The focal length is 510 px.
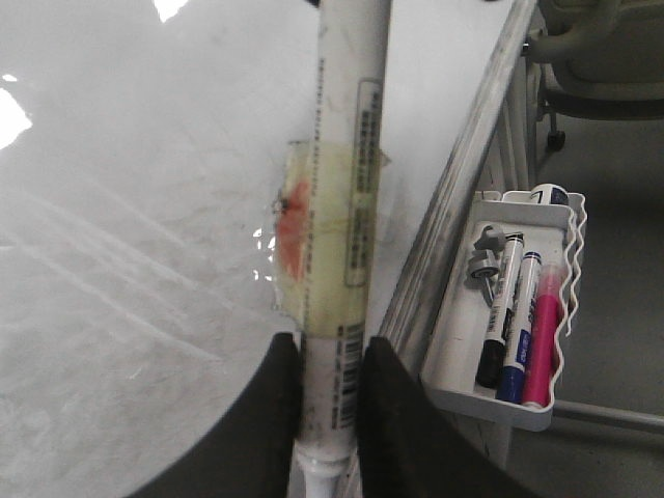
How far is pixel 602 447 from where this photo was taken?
3.354ft

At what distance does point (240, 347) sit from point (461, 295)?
291 mm

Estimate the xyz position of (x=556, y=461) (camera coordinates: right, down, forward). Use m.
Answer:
(0.448, 0.466, 1.034)

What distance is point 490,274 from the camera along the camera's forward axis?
428 millimetres

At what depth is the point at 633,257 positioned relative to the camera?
53.76 inches

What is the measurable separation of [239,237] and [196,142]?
0.046 meters

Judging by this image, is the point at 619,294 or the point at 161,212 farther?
the point at 619,294

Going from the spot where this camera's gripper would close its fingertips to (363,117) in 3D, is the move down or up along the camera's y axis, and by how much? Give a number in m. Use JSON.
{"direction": "up", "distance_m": 0.052}

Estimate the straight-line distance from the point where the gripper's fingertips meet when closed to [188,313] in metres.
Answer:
0.076

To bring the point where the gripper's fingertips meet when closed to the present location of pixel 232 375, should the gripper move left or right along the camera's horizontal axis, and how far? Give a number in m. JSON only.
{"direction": "left", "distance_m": 0.033}

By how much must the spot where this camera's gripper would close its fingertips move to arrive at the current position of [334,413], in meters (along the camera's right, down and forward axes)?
(0.001, 0.002, -0.020)

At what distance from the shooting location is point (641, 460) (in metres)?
0.988

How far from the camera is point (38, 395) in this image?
0.471 feet

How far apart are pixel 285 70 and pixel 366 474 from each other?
0.693 feet

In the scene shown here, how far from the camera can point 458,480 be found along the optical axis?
2.54 inches

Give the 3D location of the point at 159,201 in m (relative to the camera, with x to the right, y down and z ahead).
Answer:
(-0.064, -0.010, 0.191)

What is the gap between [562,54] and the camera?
1007 millimetres

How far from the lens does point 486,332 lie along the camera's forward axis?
1.285 ft

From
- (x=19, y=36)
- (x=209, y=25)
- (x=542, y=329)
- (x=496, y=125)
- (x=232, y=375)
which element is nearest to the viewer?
(x=232, y=375)

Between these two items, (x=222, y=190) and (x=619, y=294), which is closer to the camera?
(x=222, y=190)

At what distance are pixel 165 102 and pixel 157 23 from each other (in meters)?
0.046

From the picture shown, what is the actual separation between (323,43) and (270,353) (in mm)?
59

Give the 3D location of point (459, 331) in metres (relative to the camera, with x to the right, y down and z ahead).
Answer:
(0.100, 0.082, 0.407)

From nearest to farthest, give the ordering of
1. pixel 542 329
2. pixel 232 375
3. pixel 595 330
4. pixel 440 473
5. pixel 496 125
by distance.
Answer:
pixel 440 473 → pixel 232 375 → pixel 496 125 → pixel 542 329 → pixel 595 330

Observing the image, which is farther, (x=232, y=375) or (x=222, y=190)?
(x=222, y=190)

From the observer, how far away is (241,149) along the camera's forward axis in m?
0.222

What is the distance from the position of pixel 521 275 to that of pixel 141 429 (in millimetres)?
344
